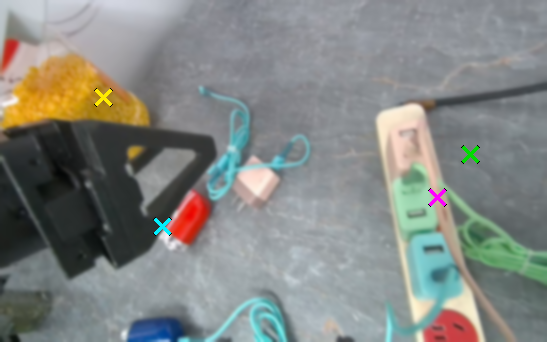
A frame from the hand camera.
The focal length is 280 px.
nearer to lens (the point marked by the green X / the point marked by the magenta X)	the point marked by the magenta X
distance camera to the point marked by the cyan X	0.156 meters
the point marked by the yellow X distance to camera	0.391 meters
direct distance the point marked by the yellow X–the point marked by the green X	0.448 meters
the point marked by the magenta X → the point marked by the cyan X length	0.195 meters
